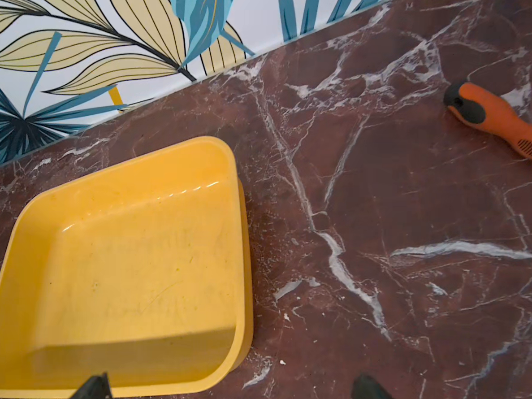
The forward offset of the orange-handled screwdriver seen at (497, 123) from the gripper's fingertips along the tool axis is 22.5 centimeters.
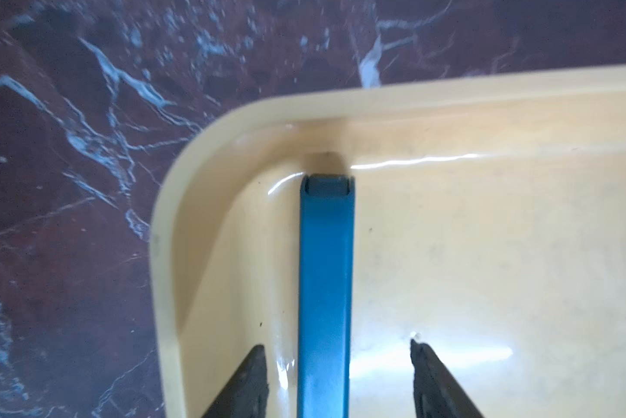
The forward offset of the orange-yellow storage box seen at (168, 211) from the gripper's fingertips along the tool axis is 2.3 centimeters.
